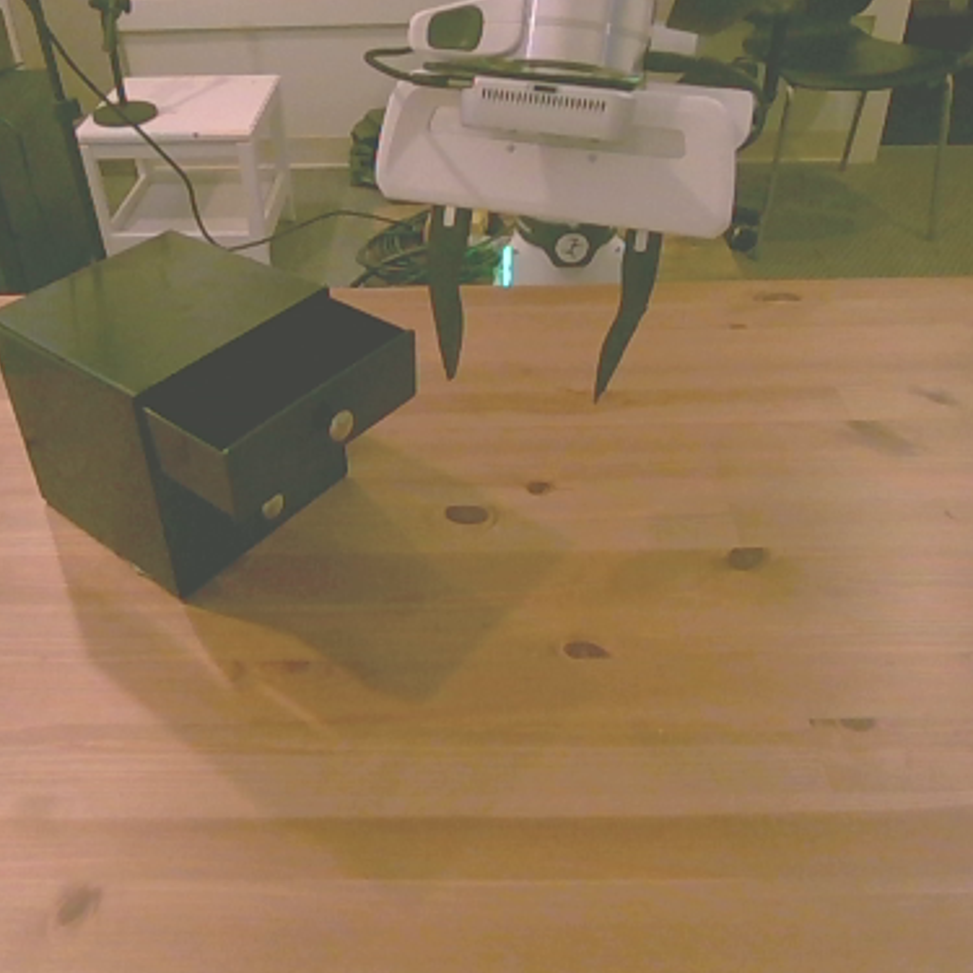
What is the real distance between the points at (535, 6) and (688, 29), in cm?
15.6
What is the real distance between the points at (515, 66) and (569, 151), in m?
0.06
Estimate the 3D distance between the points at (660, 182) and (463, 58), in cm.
12.6
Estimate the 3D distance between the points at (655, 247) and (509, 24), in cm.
14.3
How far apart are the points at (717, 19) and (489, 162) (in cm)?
18.1
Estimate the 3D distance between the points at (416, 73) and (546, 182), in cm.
9.4
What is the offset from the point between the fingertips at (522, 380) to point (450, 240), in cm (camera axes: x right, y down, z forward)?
-4.3, -8.1, -1.2
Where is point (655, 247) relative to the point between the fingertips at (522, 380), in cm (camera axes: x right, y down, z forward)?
6.9, -7.3, -4.0
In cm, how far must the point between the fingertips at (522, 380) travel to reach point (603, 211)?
11.0
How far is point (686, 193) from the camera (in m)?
0.54
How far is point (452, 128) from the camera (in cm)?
57.3
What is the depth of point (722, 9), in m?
0.61
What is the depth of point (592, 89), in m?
0.54
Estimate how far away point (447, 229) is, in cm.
58.6
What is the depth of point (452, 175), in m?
0.57
